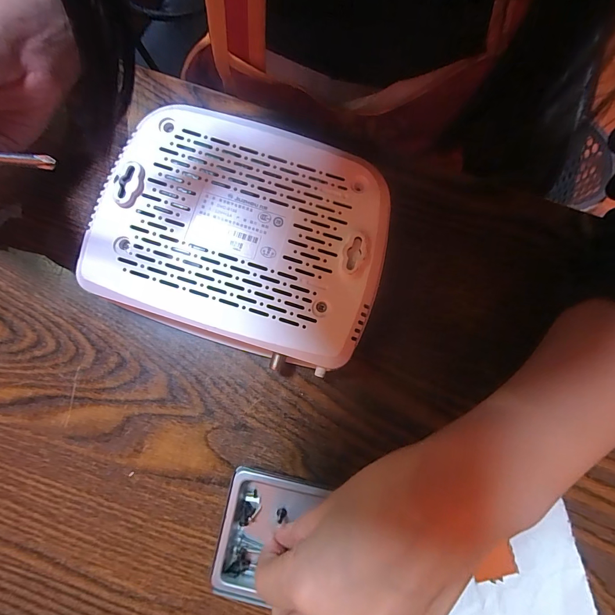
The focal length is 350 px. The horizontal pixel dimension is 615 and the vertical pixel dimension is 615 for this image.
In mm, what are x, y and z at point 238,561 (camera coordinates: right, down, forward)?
(-40, 147, 200)

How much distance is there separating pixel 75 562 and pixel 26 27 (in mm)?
311

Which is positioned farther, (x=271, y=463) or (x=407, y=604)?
(x=271, y=463)

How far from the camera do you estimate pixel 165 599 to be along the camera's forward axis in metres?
0.202

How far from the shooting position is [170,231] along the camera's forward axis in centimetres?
20.2

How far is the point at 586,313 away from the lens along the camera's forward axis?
183 mm

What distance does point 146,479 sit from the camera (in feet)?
0.699

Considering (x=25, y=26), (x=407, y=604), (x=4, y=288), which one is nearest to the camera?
(x=407, y=604)

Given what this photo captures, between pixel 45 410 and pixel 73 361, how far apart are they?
3.4 cm

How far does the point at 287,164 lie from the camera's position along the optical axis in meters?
0.207

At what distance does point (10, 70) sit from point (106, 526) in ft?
0.870

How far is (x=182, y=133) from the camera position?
20.8cm

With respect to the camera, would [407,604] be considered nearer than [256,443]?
Yes

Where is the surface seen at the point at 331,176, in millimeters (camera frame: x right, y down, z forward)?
(14, -78, 206)

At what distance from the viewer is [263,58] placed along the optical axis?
0.739 ft

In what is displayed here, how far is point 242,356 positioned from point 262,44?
19.8 centimetres

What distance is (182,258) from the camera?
201 mm

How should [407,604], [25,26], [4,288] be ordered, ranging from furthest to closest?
[4,288], [25,26], [407,604]

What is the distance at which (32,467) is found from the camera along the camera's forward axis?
0.699ft

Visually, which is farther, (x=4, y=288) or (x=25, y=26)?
(x=4, y=288)

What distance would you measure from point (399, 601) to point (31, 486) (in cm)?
21.9

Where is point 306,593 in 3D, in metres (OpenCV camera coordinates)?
(-0.001, 0.110, 0.134)

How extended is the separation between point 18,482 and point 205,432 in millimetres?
116
